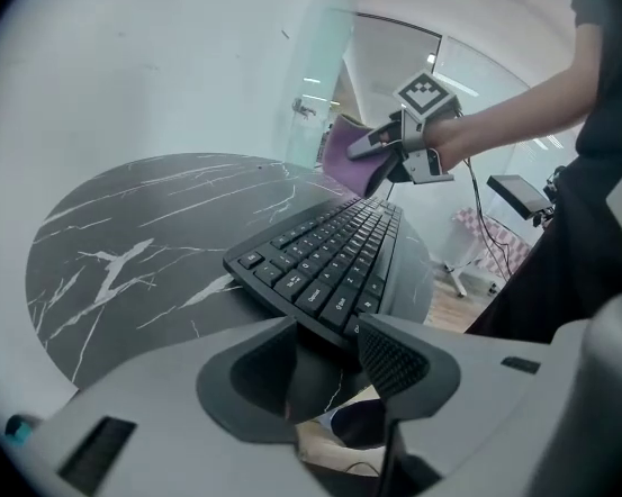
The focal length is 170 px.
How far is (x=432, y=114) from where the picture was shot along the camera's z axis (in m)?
0.147

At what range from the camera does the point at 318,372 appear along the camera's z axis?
0.098 meters

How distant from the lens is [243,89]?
0.549 m

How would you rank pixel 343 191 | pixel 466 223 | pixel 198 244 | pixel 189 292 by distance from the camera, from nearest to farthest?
pixel 189 292
pixel 198 244
pixel 343 191
pixel 466 223

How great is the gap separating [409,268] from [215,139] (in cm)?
79.5

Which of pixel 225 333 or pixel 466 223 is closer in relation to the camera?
pixel 225 333

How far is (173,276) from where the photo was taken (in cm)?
12.7

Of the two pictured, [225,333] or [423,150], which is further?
[423,150]

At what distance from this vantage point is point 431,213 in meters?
1.734

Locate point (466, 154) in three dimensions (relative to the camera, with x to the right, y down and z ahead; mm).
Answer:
(214, -129, 159)

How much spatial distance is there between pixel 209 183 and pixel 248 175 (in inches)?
4.67

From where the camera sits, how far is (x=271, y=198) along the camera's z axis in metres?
0.308

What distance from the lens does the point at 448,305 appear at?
4.278ft

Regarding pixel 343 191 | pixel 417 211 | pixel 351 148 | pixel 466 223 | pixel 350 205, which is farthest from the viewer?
pixel 417 211

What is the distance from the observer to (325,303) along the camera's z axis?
12.2cm

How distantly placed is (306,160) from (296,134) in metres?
0.418

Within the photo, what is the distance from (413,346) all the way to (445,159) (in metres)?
0.250

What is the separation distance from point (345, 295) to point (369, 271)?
0.161ft

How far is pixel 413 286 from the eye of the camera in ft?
0.613

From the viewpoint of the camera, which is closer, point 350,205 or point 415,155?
point 415,155

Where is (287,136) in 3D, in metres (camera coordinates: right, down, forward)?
(-0.147, -0.640, 0.859)

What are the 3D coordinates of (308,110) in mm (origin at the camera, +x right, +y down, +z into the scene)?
(-30, -844, 858)

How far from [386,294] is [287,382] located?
10.7 centimetres
